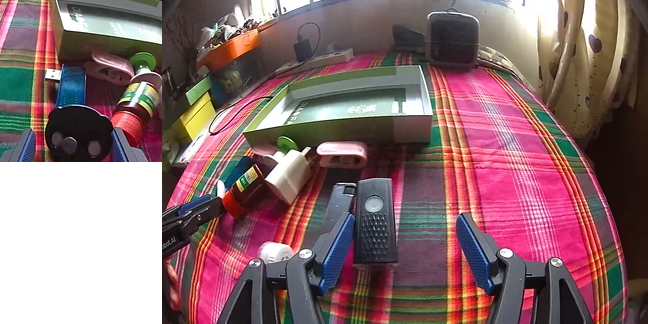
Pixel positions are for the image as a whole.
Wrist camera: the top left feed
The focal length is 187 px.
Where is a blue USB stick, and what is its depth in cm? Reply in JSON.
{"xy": [71, 88], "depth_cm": 14.9}
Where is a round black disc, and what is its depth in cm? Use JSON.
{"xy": [78, 136], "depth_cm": 11.4}
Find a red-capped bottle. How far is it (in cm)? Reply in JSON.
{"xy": [136, 109], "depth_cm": 12.9}
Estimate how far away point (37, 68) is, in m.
0.175
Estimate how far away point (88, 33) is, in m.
0.165
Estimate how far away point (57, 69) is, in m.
0.178
